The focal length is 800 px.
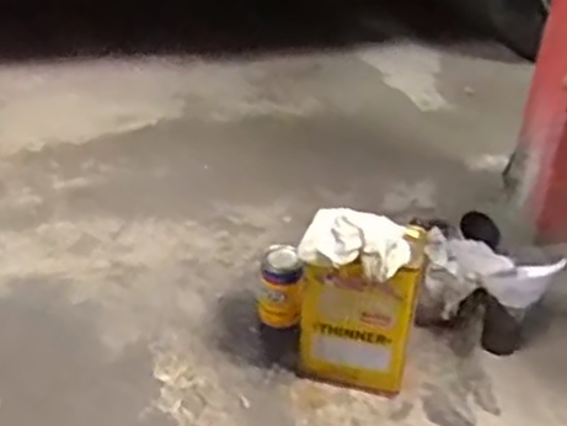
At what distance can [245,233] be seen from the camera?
67.46 inches

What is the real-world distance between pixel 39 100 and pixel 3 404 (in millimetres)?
1184

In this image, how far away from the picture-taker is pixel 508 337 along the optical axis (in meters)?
1.321

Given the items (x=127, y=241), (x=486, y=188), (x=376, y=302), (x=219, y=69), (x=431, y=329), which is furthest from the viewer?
(x=219, y=69)

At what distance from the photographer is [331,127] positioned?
2.065 meters

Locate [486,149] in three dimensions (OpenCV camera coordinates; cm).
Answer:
(56.6, -17.7, 225.7)

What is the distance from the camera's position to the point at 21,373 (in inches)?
51.19

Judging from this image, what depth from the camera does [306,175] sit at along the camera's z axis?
1926 millimetres

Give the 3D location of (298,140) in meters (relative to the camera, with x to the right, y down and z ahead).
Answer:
(0.037, -0.180, 1.995)

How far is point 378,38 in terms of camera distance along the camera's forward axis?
8.164ft

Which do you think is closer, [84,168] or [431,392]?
[431,392]

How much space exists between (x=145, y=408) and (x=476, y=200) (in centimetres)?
95.9

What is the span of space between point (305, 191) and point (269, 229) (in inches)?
8.87

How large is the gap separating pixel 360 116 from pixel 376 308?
3.469ft

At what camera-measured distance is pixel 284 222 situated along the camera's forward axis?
176.4 centimetres

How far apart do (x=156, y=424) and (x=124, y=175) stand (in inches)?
35.44

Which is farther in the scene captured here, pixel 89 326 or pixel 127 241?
pixel 127 241

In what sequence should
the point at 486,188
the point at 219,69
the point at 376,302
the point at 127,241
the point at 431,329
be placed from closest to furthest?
the point at 376,302
the point at 431,329
the point at 127,241
the point at 486,188
the point at 219,69

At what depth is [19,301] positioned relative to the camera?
1331 millimetres

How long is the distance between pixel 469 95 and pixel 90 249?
1212mm

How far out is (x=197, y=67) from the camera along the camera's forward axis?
224.9 centimetres

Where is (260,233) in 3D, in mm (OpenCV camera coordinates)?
(-50, 44, 1716)

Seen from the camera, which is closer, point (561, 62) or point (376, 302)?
point (376, 302)
